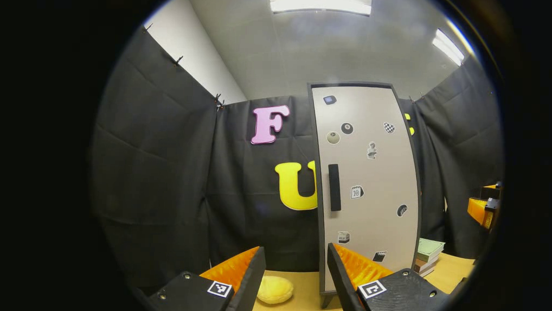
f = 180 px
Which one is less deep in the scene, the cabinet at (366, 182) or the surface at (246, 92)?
the cabinet at (366, 182)
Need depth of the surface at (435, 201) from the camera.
about 27.7 inches
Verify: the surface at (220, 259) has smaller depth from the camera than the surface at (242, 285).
no
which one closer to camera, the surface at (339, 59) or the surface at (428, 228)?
the surface at (428, 228)
